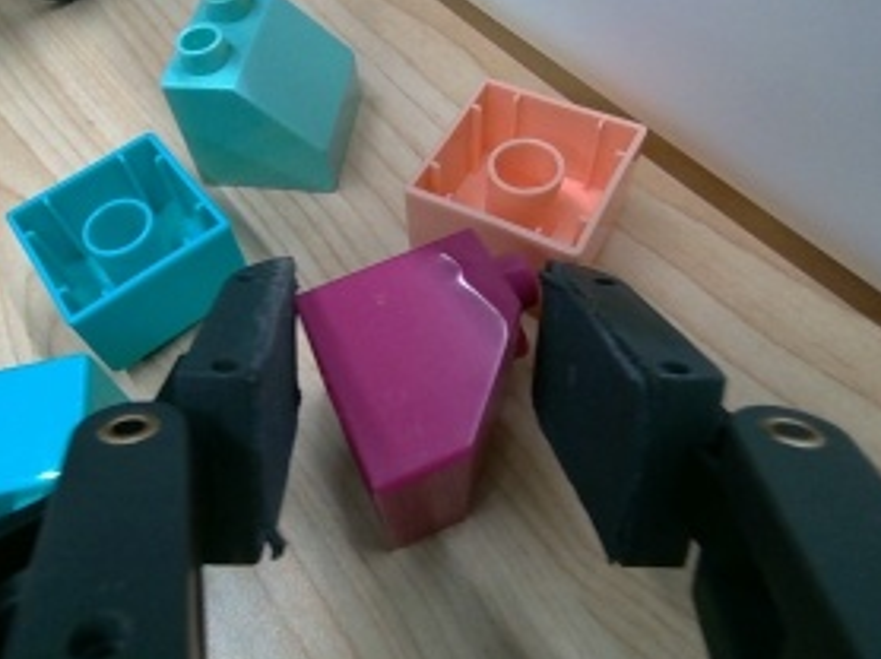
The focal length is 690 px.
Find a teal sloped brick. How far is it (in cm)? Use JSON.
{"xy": [264, 71], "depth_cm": 13.7}
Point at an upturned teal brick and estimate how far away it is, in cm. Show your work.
Pixel: (122, 255)
Edge pixels: (81, 171), (185, 326)
Size in pixels = √((185 − 81)² + (326 − 171)²) = 187 px
True size ≈ 3.5 cm
Distance = focal length × true size ÷ size in pixels = 690 × 3.5 ÷ 187 = 12.9 cm
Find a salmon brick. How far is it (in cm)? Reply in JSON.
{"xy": [524, 179], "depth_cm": 12.5}
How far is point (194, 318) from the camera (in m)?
0.132
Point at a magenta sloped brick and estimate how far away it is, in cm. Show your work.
Pixel: (413, 375)
Edge pixels: (401, 256), (481, 456)
Size in pixels = √((481 − 401)² + (456 − 256)²) = 215 px
True size ≈ 2.7 cm
Distance = focal length × true size ÷ size in pixels = 690 × 2.7 ÷ 215 = 8.7 cm
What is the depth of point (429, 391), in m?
0.085
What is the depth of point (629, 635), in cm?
9.9
